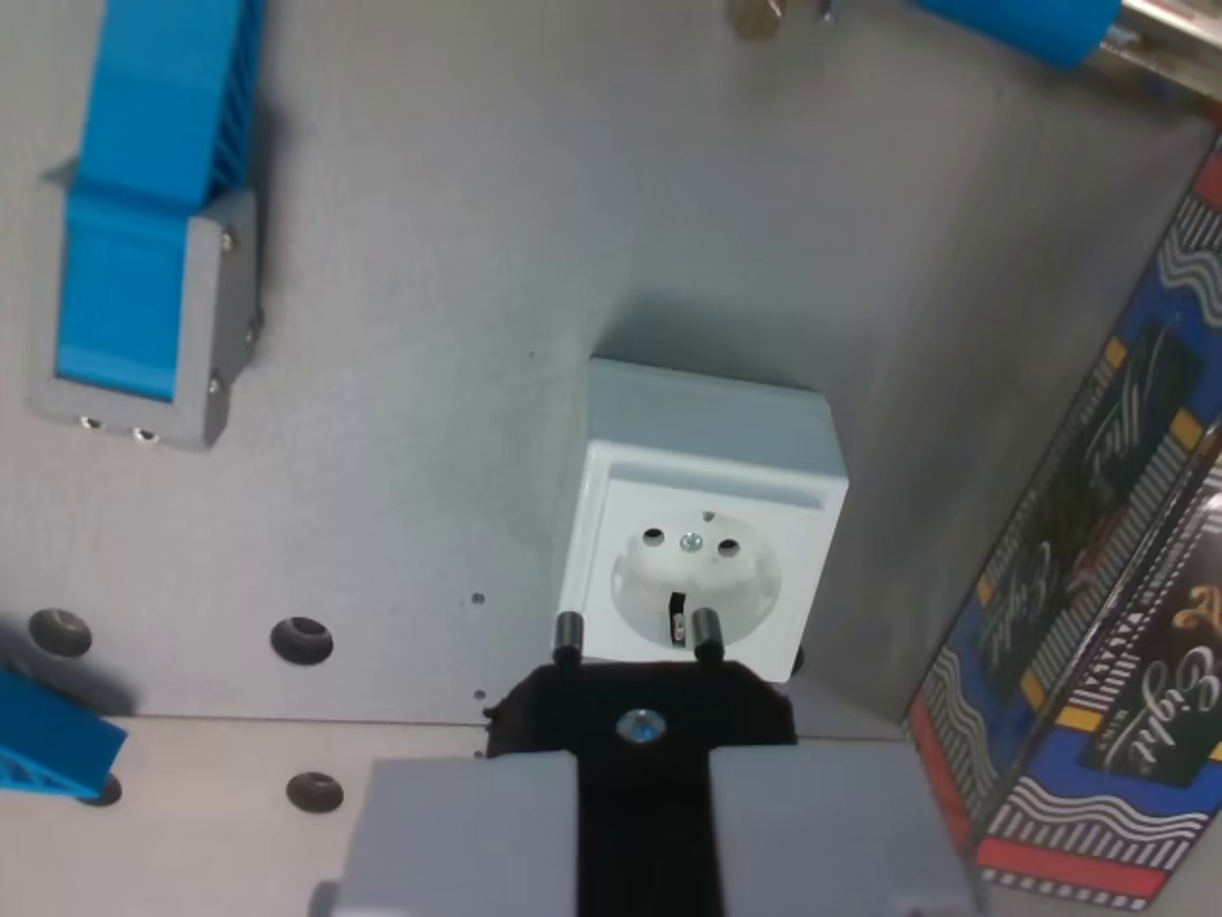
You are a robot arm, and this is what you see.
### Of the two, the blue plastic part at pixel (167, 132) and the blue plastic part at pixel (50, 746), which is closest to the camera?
The blue plastic part at pixel (167, 132).

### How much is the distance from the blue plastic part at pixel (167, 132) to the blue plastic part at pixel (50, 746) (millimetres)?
About 184 mm.

